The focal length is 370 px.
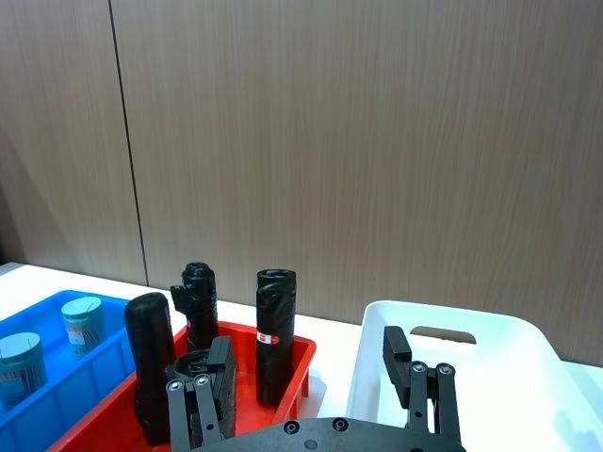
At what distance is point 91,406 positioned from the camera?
1.441ft

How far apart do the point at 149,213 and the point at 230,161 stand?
203 millimetres

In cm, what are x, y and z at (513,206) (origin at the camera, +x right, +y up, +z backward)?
(28.9, 2.7, -49.9)

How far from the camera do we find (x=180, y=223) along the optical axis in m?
0.68

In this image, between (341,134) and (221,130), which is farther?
(221,130)

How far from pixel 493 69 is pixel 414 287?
32.3 centimetres

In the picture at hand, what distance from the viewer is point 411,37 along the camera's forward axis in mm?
474

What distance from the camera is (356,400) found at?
410mm

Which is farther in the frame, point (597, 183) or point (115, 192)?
point (115, 192)

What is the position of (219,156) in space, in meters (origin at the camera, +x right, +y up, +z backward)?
(-0.134, 0.116, -0.614)

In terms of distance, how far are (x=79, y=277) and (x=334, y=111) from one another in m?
0.64

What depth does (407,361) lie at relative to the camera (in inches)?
5.69

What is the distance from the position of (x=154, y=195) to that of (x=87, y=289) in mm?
245

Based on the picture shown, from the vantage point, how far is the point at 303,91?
1.772 ft

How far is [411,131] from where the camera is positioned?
510 mm

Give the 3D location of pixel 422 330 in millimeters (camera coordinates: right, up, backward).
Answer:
(198, -167, -598)

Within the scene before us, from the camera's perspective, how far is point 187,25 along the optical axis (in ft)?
1.85

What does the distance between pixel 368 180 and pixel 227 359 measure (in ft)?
1.44

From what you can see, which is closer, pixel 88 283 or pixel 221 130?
pixel 221 130

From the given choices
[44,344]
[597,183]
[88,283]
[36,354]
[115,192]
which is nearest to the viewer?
[36,354]

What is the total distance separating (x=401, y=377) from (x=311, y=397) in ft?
1.22

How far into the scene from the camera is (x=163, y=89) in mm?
609

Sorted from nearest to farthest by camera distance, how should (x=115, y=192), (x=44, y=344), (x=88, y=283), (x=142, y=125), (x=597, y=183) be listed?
(x=597, y=183) → (x=44, y=344) → (x=142, y=125) → (x=115, y=192) → (x=88, y=283)
